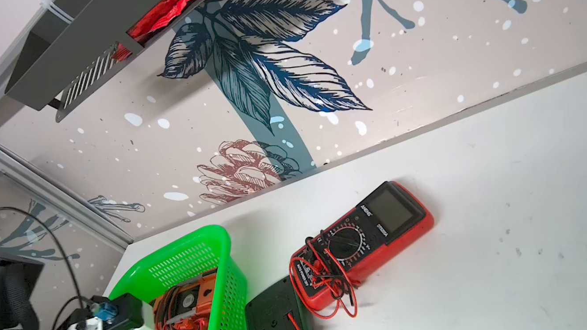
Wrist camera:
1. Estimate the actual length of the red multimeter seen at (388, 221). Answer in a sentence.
It's about 188 millimetres long.
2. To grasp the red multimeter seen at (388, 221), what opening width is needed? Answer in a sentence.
My estimate is 81 millimetres.
